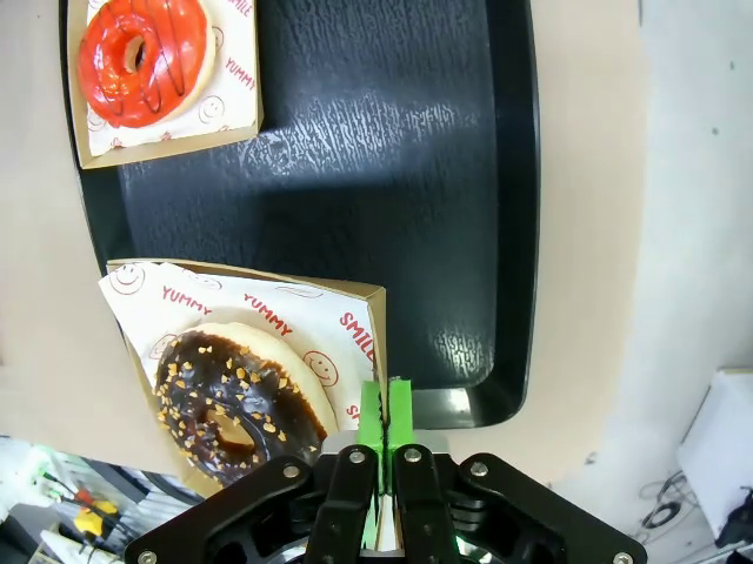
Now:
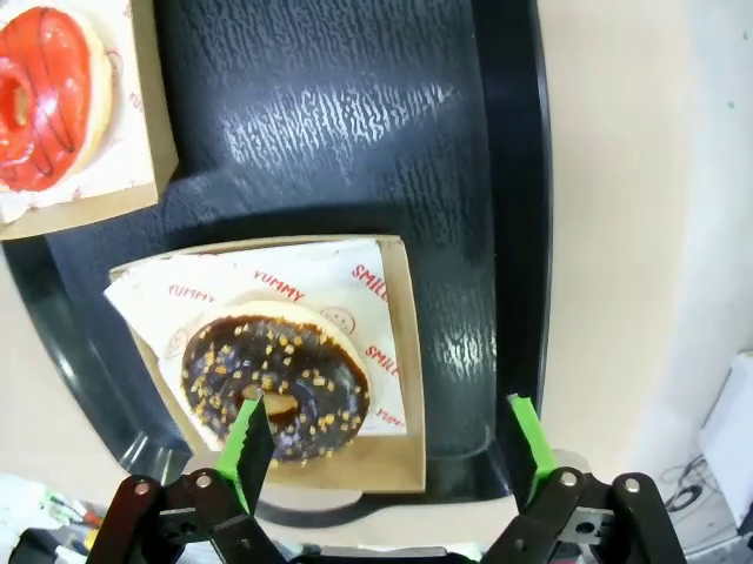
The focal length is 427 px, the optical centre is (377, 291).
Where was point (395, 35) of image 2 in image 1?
[435, 41]
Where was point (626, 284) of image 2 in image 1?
[598, 236]
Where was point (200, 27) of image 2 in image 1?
[292, 18]
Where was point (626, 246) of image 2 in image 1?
[597, 205]
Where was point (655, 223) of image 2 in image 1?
[620, 189]
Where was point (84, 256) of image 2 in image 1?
[156, 194]
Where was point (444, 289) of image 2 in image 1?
[459, 230]
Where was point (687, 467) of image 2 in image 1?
[666, 482]
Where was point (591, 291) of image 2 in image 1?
[571, 240]
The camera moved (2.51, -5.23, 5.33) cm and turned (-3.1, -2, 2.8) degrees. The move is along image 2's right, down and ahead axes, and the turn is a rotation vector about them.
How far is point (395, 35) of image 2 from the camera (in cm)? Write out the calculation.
In image 1: (435, 41)
Lens distortion: too large to triangulate
Depth ~ 14.4 cm
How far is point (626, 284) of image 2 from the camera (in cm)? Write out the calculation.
In image 1: (598, 236)
Lens distortion: too large to triangulate
Depth ~ 18.8 cm
